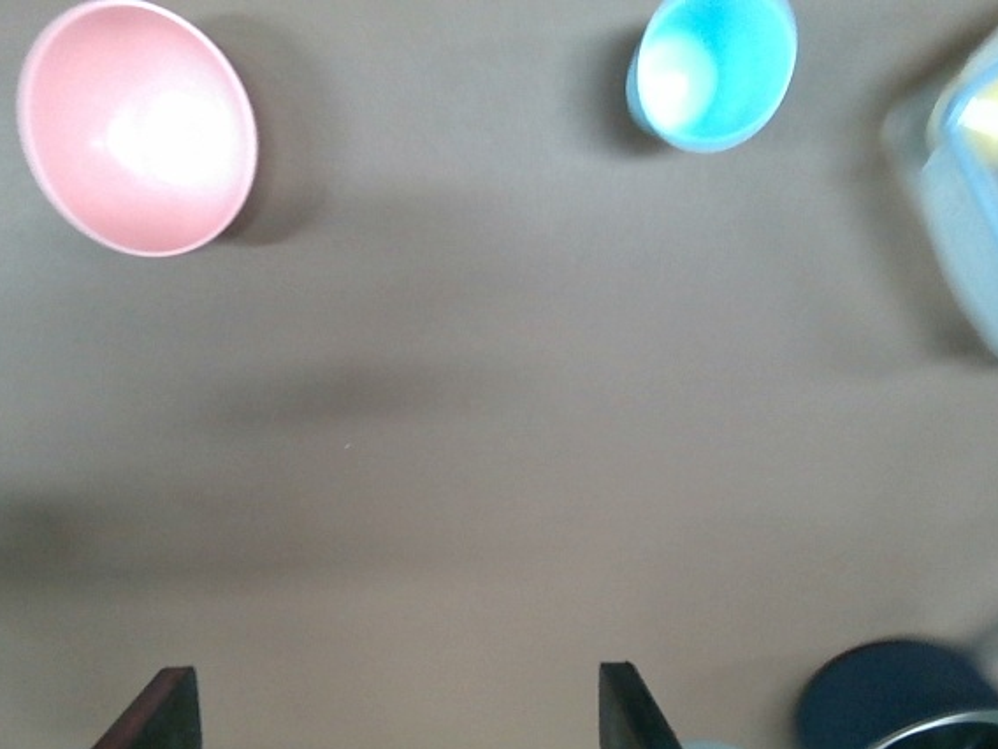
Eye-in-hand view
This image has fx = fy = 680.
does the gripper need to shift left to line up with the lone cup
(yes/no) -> No
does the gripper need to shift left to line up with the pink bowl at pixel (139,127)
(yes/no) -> Yes
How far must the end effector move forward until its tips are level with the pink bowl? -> Approx. 28.7 cm
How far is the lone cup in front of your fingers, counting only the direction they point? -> Approx. 26.4 cm
